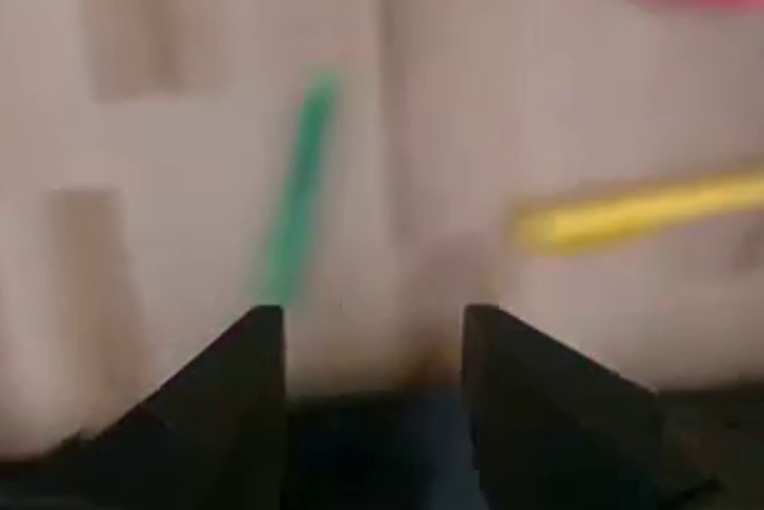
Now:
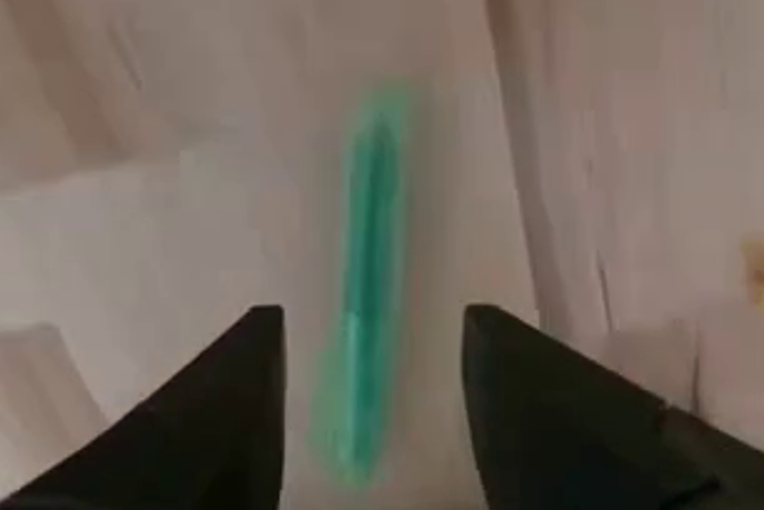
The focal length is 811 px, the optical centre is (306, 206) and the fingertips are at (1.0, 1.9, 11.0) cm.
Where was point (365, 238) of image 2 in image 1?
[304, 155]
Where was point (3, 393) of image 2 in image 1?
[69, 233]
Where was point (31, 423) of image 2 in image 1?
[76, 258]
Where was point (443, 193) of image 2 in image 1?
[351, 137]
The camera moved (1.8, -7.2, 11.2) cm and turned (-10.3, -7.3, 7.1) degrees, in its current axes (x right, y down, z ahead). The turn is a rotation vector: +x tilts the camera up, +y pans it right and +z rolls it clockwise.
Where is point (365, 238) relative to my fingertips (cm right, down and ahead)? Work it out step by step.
Same point in image 1: (304, 155)
Lens distortion: small
With the camera's turn undone = (304, 155) rotated by (10.3, 7.3, -7.1) degrees = (393, -1)
Disparity in y = -1 - 238 = -239 px
Pixels from centre = -1 - 206 = -207 px
Depth = (focal length * move down - pixels from centre * move ahead) / disparity = (811 * (-7.2) - (-207) * 11.2) / (-239) = (-5839.2 - (-2318.4)) / (-239) = -3520.8 / (-239) = 14.7 cm
Right of the camera = (x - centre x) * depth / focal length = (365 - 306) * 14.7 / 811 = 1.1 cm
Down from the camera = (y - centre y) * depth / focal length = (238 - 206) * 14.7 / 811 = 0.6 cm
From the fingertips = (right, down, depth) - fingertips = (1.1, 0.6, 14.7) - (1.0, 1.9, 11.0) = (0.1, -1.3, 3.7) cm
Between the fingers? no
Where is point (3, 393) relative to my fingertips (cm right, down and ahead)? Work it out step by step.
Same point in image 1: (69, 233)
Lens distortion: small
With the camera's turn undone = (69, 233) rotated by (10.3, 7.3, -7.1) degrees = (172, 110)
Disparity in y = 110 - 393 = -283 px
Pixels from centre = 110 - 206 = -96 px
Depth = (focal length * move down - pixels from centre * move ahead) / disparity = (811 * (-7.2) - (-96) * 11.2) / (-283) = (-5839.2 - (-1075.2)) / (-283) = -4764 / (-283) = 16.8 cm
Right of the camera = (x - centre x) * depth / focal length = (3 - 306) * 16.8 / 811 = -6.3 cm
Down from the camera = (y - centre y) * depth / focal length = (393 - 206) * 16.8 / 811 = 3.9 cm
From the fingertips = (right, down, depth) - fingertips = (-6.3, 3.9, 16.8) - (1.0, 1.9, 11.0) = (-7.3, 2.0, 5.8) cm
Between the fingers? no
